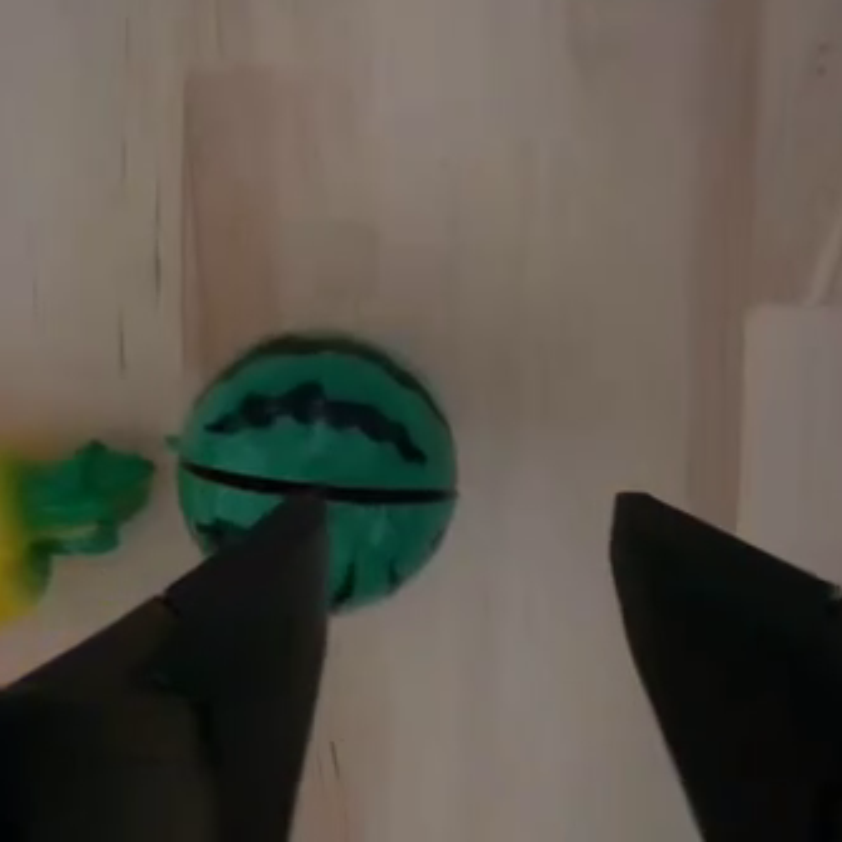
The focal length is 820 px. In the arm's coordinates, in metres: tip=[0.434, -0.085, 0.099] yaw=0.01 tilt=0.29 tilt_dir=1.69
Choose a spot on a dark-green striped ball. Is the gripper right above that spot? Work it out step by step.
Dark-green striped ball: at (317, 468)
Going straight down, the gripper lands at: (461, 475)
Offset right in the image: about -0.026 m
Offset up in the image: about 0.004 m
Image right, in the arm's axes = (cos(yaw), sin(yaw)) = (cos(0.01), sin(0.01)) = (1.000, 0.010)
Image up, in the arm's axes = (-sin(yaw), cos(yaw)) = (-0.010, 1.000)
Move = offset right * image right + offset up * image up = -0.026 * (1.000, 0.010) + 0.004 * (-0.010, 1.000) = (-0.026, 0.004) m
New position = tip + move = (0.434, -0.085) + (-0.026, 0.004) = (0.408, -0.081) m
Length of the move = sqrt((-0.026)^2 + 0.004^2) = 0.026 m
Lined up (within 0.02 m)? 0.026 >= 0.02, so no
